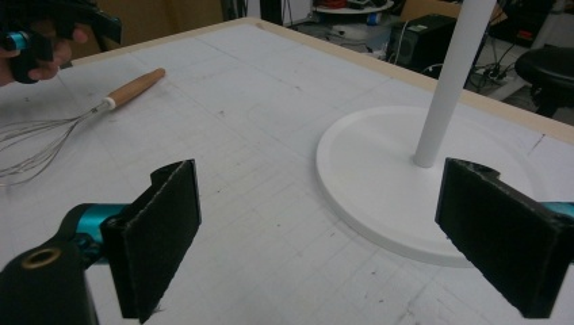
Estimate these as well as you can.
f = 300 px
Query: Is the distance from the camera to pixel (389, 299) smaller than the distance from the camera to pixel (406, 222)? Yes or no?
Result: yes
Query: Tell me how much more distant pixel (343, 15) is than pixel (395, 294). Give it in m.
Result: Something like 2.671m.
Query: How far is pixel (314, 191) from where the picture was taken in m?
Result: 0.272m.
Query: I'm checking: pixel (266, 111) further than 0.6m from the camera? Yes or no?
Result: no
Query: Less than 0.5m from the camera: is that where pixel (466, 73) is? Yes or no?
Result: yes
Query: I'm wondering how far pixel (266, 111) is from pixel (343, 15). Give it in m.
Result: My estimate is 2.901m.
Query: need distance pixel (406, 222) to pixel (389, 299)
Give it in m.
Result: 0.061m
